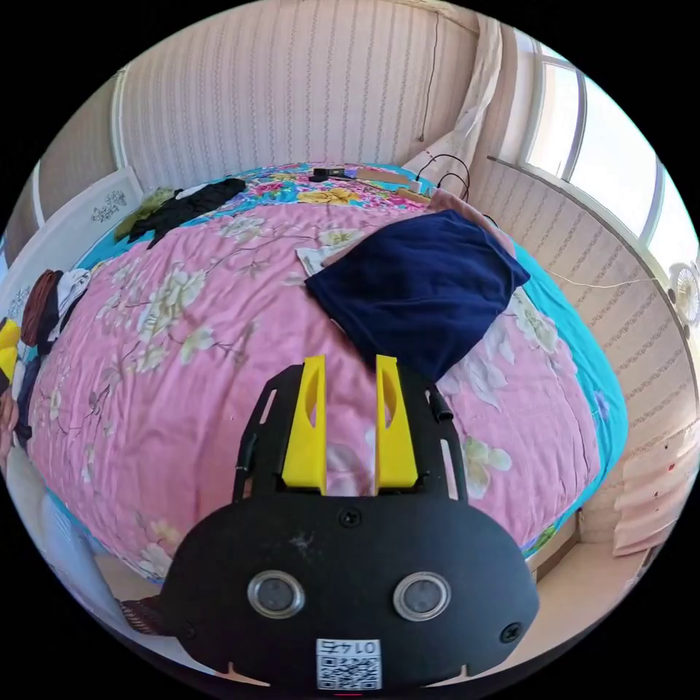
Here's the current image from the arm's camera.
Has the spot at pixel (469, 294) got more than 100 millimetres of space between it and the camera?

Yes

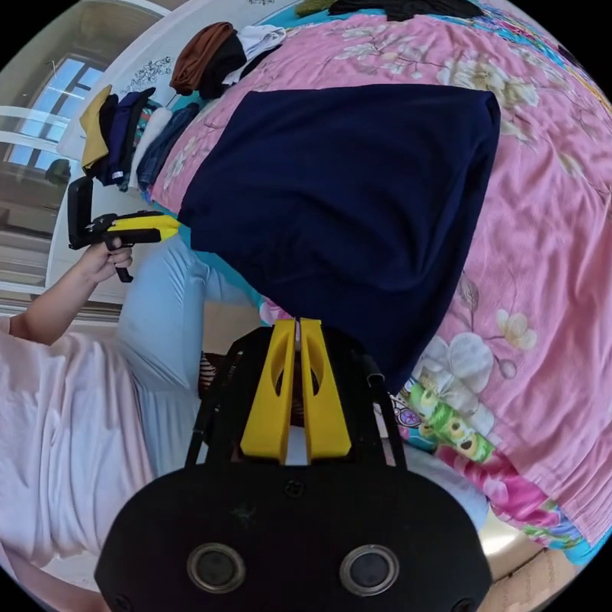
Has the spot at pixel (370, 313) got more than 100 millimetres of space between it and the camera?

Yes

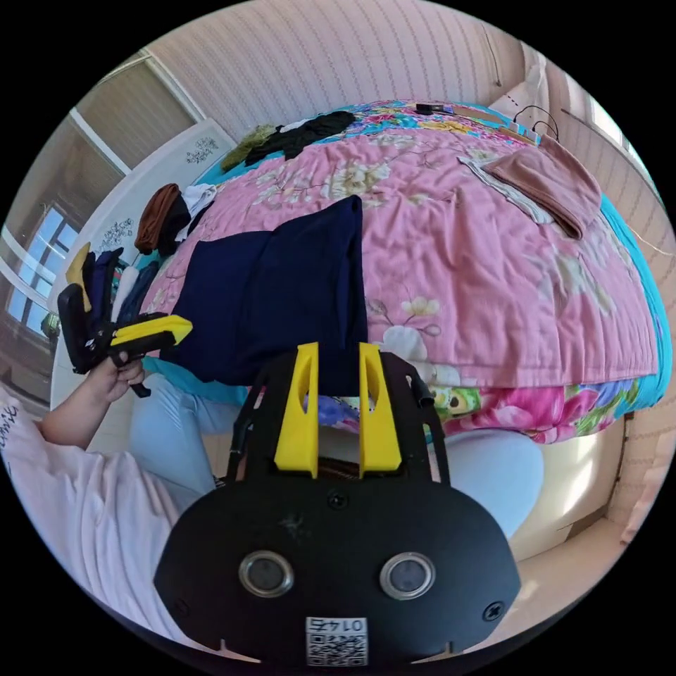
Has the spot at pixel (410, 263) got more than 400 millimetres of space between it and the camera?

No

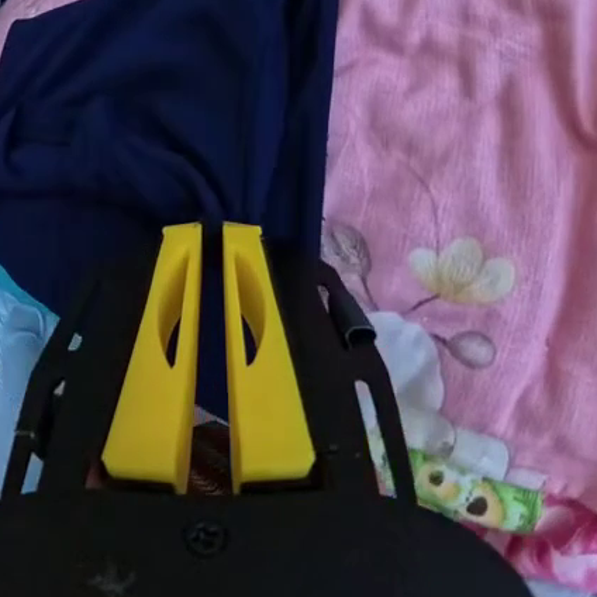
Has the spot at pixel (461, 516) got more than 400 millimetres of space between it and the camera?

No

